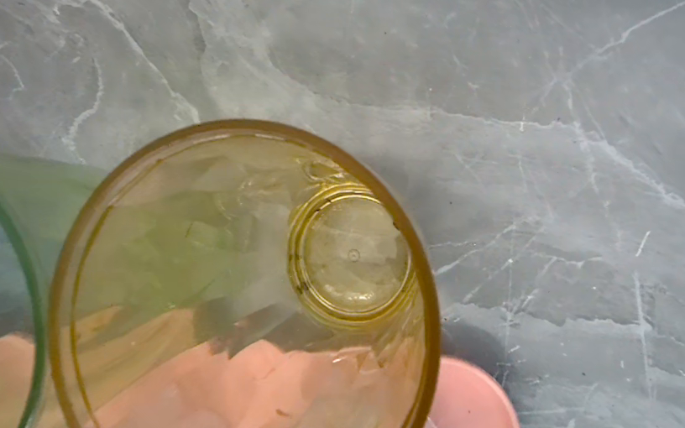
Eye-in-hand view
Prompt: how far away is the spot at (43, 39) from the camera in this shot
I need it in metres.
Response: Around 0.285 metres

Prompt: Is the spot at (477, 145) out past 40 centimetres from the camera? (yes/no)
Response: No

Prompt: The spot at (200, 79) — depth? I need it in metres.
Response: Around 0.270 metres

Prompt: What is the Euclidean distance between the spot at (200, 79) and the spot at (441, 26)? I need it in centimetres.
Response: Around 11.3 centimetres

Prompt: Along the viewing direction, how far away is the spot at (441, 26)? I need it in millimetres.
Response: Around 246 millimetres

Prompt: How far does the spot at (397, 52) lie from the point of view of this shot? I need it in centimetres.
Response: Around 25.1 centimetres

